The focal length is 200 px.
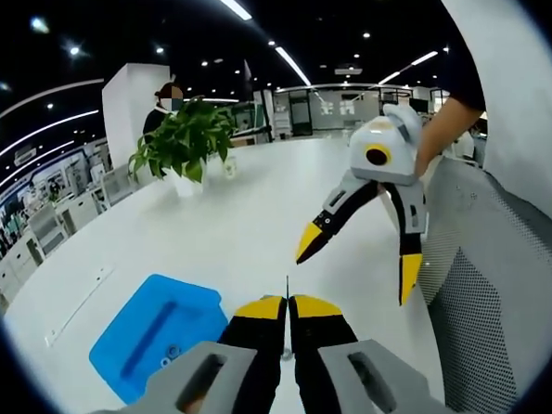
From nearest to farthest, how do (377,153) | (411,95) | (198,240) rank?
(377,153) → (198,240) → (411,95)

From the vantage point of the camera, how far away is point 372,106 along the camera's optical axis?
485.3cm

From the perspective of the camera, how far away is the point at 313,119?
5277mm

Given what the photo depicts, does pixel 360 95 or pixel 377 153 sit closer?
pixel 377 153

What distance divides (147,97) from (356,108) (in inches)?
211.86

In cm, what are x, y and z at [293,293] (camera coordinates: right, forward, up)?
(2.2, 23.7, -11.3)

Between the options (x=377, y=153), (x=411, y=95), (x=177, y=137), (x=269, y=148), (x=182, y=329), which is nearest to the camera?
(x=377, y=153)

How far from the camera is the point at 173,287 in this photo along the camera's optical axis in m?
0.212

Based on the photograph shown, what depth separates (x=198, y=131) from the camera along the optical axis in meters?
0.535

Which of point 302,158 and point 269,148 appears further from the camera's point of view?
point 269,148

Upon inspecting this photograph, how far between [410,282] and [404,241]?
0.134ft

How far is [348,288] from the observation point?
8.97 inches

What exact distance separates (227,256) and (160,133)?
19.55 inches

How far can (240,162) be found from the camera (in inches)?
42.03

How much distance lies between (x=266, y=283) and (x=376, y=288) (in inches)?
5.91

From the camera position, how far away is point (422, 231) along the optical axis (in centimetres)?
14.9

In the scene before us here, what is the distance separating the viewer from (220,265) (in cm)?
30.9

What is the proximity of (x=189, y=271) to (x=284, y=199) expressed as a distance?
30.5 centimetres

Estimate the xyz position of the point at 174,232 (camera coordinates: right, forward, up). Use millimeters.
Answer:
(-248, 432, -62)

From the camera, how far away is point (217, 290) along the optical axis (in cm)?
25.8

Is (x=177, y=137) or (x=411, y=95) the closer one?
(x=177, y=137)

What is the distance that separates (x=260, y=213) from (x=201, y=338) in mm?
332

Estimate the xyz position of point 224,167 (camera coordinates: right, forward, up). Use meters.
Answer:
(-0.213, 0.770, 0.160)
